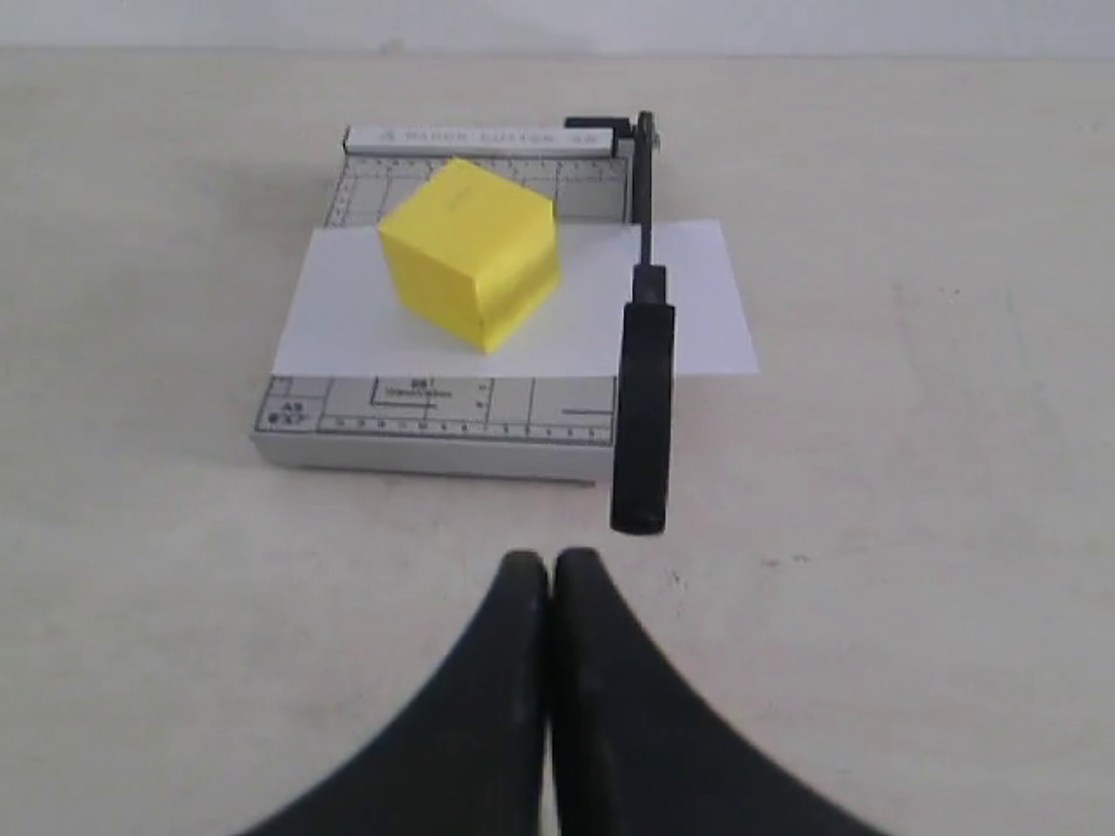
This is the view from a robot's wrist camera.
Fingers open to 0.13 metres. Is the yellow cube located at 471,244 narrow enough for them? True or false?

true

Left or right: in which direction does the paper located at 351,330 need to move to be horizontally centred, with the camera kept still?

right

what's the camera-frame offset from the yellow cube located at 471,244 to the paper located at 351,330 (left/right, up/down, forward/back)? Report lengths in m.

left by 0.068 metres, down by 0.036 metres and forward by 0.055 metres

